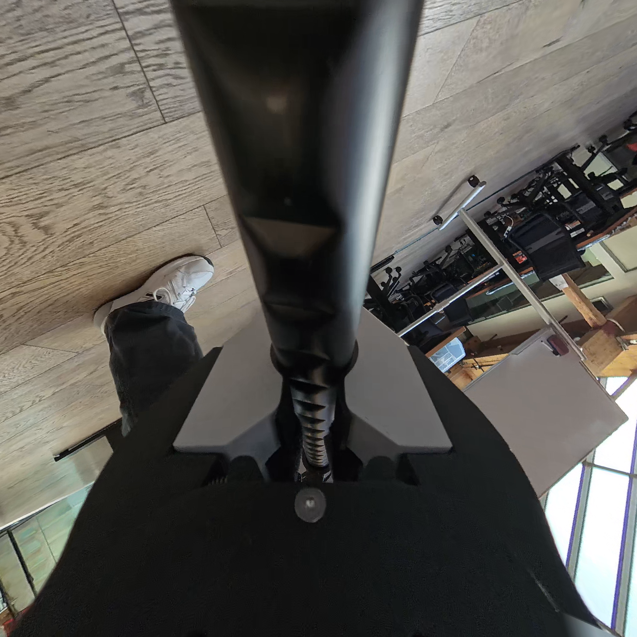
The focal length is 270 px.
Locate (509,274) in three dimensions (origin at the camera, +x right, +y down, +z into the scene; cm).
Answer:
(108.8, -25.2, 152.0)

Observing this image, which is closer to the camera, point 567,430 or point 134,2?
point 134,2

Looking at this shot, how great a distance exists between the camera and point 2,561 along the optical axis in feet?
8.931

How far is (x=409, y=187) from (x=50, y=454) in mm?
2129

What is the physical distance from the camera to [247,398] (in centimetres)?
7.6

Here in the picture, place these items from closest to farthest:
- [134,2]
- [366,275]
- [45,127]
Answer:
1. [366,275]
2. [134,2]
3. [45,127]

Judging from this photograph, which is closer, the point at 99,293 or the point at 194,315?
the point at 99,293

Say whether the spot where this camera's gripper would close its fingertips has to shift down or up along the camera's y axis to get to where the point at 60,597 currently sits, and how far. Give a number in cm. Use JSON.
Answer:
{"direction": "down", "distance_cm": 5.9}

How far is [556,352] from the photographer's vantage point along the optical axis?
56.64 inches

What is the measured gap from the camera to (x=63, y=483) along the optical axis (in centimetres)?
218.7

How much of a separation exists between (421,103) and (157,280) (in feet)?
2.371

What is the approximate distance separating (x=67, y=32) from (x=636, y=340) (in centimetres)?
774.8

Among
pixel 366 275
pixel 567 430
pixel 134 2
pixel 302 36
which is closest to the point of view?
pixel 302 36

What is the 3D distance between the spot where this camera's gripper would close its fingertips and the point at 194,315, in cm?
87.6

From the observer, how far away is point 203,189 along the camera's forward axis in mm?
470

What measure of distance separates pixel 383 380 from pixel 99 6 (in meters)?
0.391

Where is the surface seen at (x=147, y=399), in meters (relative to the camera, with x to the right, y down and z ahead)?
(-0.307, 0.145, 0.479)

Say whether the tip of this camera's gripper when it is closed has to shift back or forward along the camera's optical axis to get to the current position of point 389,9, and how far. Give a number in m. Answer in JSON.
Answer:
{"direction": "back", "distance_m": 0.121}

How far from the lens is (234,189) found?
46 mm

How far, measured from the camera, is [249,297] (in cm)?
107.1

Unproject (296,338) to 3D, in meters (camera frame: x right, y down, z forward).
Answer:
(-0.006, 0.005, 0.072)

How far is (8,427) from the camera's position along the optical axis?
2.743ft

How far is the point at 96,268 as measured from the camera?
489mm

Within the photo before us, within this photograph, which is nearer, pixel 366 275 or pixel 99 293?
pixel 366 275

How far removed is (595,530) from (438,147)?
762.6 centimetres

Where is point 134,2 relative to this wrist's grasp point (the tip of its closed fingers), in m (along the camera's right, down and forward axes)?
(-0.167, -0.273, 0.091)
